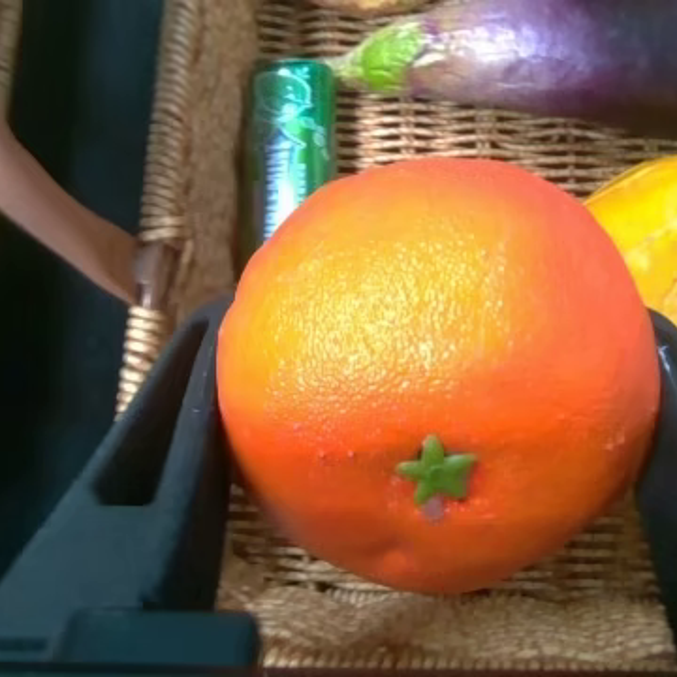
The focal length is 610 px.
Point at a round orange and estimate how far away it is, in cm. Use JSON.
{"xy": [439, 367], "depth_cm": 8.0}
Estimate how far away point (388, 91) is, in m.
0.216
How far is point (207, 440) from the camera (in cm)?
8.9
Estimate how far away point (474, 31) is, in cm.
19.7
